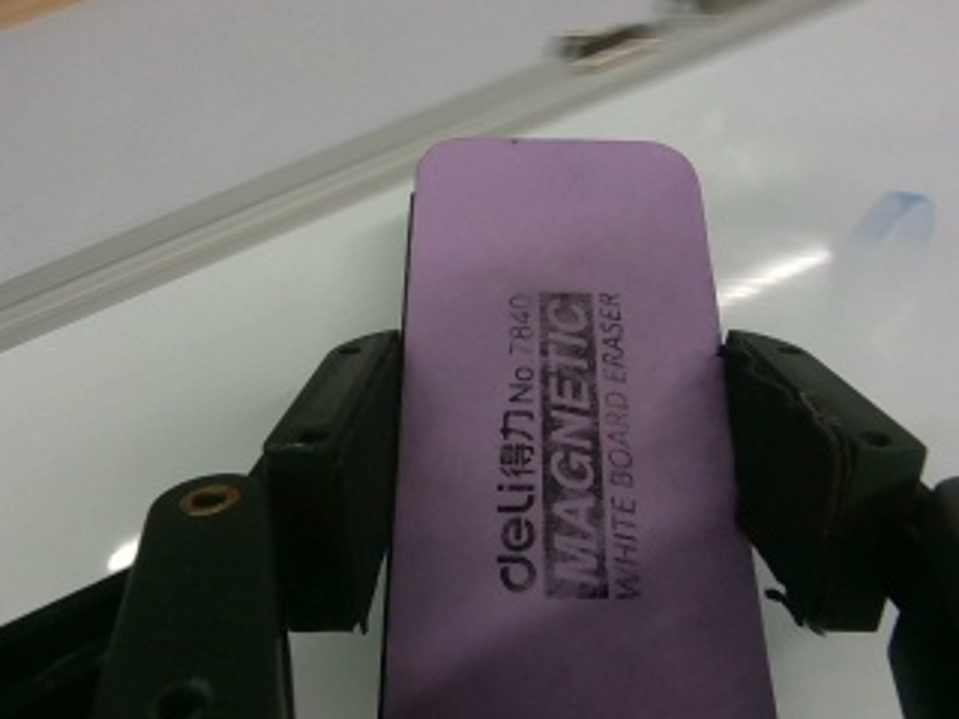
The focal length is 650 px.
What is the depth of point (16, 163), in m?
0.182
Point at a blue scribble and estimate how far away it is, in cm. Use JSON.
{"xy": [894, 220], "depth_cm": 14.0}
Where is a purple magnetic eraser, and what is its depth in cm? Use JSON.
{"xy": [573, 609], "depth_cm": 7.8}
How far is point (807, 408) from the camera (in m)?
0.073
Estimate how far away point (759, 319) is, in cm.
13.4
